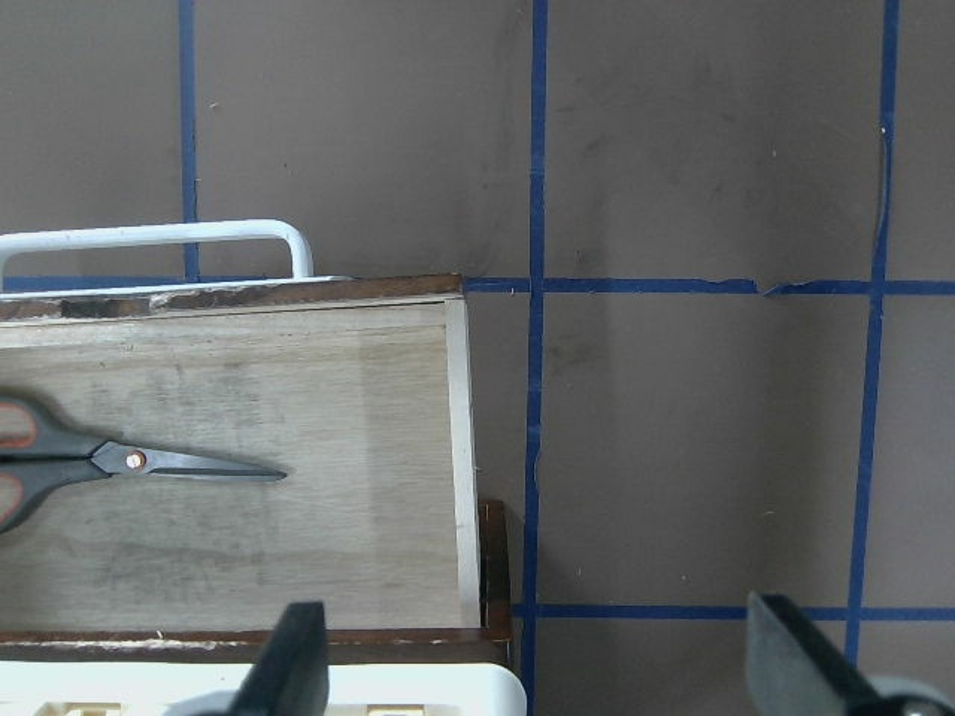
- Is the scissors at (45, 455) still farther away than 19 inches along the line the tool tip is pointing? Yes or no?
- No.
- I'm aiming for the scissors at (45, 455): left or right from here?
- Left.
